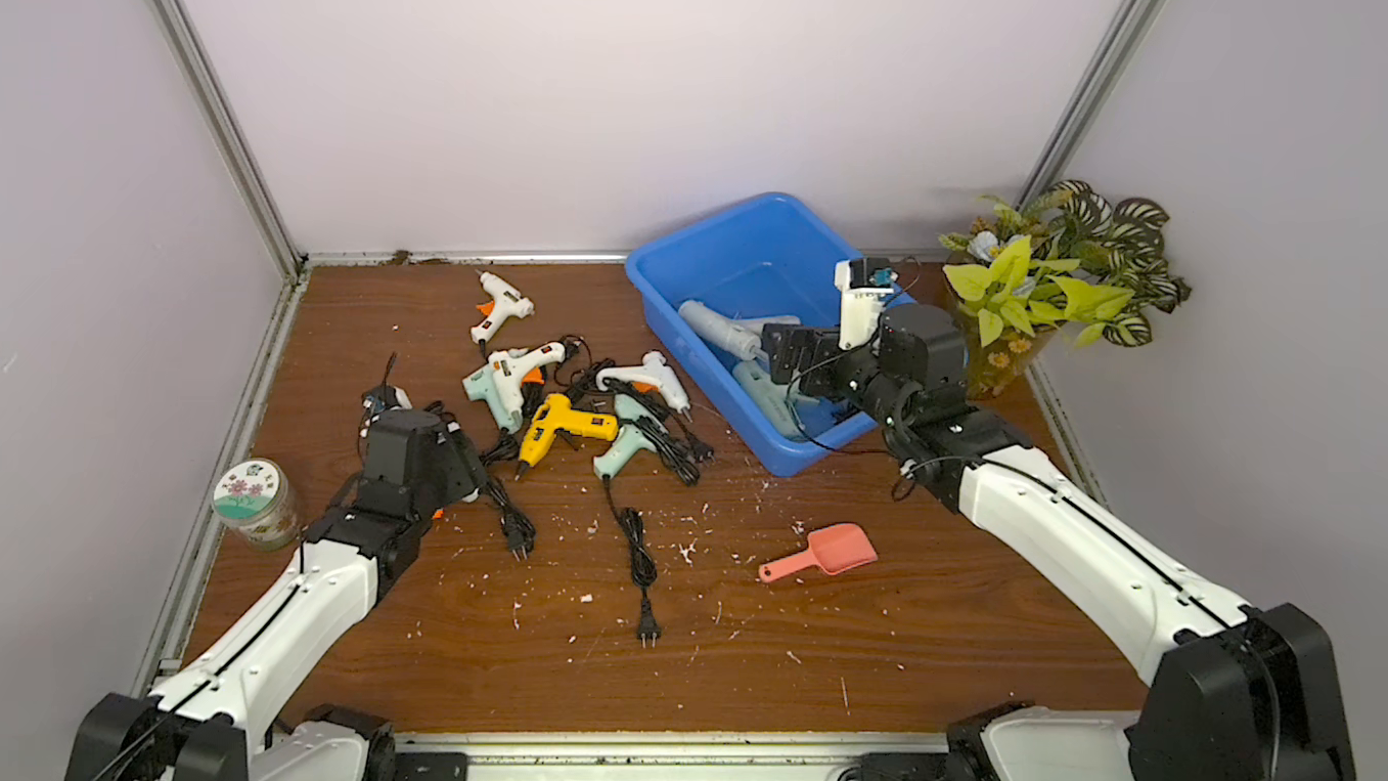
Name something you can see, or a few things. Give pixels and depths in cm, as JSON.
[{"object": "small mint glue gun", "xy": [632, 438], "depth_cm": 99.7}, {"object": "small white glue gun", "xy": [506, 301], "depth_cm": 117.2}, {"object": "black power cord with plug", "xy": [643, 568], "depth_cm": 89.7}, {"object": "potted green plant", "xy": [1011, 274], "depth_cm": 87.2}, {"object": "pink plastic scoop", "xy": [845, 546], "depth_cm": 91.2}]
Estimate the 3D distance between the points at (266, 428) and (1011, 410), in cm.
106.3
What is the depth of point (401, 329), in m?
1.157
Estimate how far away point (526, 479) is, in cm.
98.4
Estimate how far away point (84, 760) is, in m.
0.417
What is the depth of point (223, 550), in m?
0.924
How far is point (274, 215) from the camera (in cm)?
118.5
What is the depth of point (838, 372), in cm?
73.9
